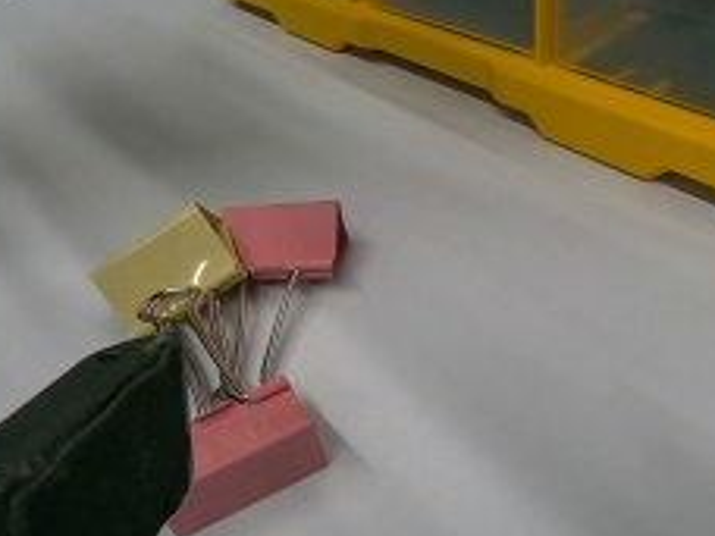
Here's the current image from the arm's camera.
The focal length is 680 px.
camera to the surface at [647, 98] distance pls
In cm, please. 23.9cm
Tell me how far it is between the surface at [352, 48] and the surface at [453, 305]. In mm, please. 202mm
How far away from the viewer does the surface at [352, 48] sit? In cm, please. 36.8cm
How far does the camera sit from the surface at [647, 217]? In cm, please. 22.7cm
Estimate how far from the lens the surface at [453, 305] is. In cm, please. 21.4cm
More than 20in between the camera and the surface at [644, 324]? no
